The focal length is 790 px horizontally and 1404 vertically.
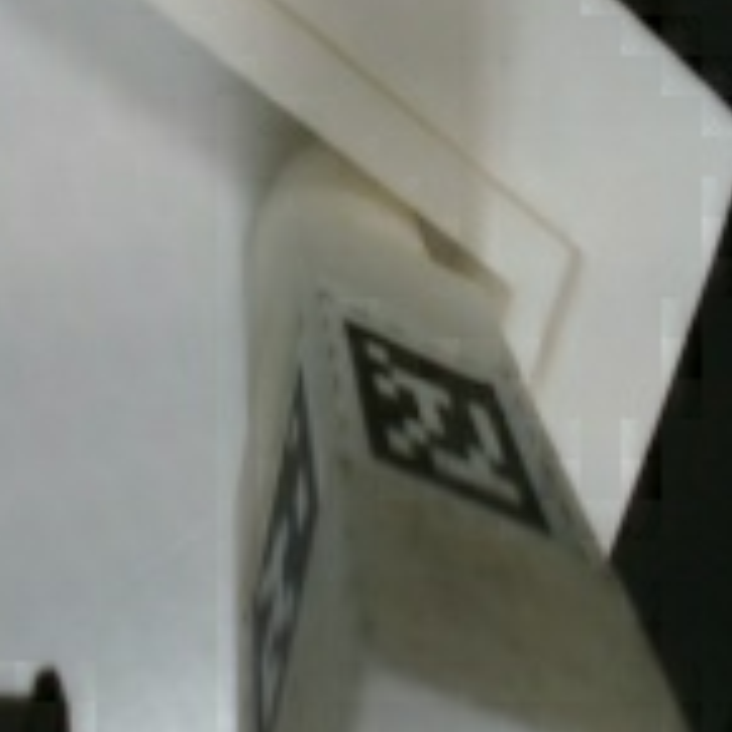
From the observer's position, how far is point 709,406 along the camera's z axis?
0.165 m

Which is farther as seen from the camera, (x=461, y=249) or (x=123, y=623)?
(x=123, y=623)

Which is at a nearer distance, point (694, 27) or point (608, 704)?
point (608, 704)

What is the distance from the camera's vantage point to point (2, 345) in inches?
5.40

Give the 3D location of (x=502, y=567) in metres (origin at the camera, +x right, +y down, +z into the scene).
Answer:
(0.012, 0.010, 0.071)

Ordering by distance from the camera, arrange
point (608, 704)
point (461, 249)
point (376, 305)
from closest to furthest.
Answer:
point (608, 704), point (376, 305), point (461, 249)

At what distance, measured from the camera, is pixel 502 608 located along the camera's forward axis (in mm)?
66

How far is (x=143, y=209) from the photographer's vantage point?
0.136m

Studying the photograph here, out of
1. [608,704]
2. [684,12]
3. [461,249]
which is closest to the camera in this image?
[608,704]

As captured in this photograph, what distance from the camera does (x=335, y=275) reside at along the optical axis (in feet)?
0.327

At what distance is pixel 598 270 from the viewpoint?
0.124 metres

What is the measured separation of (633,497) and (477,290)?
0.065 metres

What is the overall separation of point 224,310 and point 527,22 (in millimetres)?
60

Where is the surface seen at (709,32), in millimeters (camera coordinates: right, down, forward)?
(63, -35, 148)

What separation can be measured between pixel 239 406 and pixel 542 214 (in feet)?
0.194

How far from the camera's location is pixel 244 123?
0.445 feet

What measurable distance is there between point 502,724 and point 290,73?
6.8cm

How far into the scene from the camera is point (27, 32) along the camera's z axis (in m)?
0.127

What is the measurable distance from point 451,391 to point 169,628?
8.4cm

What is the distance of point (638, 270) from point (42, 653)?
0.114 metres

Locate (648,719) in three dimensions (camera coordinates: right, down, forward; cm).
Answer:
(2.2, 1.6, 6.5)

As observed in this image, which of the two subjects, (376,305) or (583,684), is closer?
(583,684)

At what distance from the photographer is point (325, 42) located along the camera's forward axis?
4.32 inches
